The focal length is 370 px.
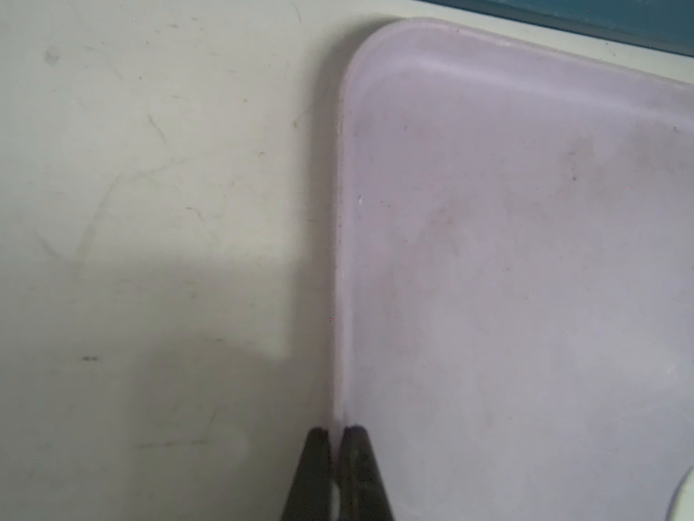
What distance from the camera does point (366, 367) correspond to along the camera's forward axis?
0.106 m

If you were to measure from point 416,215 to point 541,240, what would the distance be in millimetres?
45

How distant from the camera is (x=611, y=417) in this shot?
12.6cm

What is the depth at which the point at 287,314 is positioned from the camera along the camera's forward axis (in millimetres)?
103

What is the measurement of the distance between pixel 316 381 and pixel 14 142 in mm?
94

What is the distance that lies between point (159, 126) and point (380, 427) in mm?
97

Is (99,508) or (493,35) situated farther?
(493,35)

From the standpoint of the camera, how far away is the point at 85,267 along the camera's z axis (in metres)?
0.088

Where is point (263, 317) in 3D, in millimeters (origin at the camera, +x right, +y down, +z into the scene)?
(-23, 14, 101)

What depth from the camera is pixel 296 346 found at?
4.05 inches

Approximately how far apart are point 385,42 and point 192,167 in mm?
67

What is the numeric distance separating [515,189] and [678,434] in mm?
95

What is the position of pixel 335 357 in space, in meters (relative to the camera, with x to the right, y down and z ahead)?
(-0.003, 0.024, 0.102)

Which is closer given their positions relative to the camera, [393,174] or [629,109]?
[393,174]

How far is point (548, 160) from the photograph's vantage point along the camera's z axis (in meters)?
0.129

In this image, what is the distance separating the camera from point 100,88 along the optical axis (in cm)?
9.0

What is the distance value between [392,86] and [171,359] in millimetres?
97

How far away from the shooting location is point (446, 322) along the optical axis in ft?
0.369

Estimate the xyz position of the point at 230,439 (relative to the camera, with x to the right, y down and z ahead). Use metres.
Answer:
(-0.030, 0.042, 0.097)

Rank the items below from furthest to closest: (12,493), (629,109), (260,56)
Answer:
(629,109)
(260,56)
(12,493)

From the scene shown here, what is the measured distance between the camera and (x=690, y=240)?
14.6cm

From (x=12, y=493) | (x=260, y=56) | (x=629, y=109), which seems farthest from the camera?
(x=629, y=109)
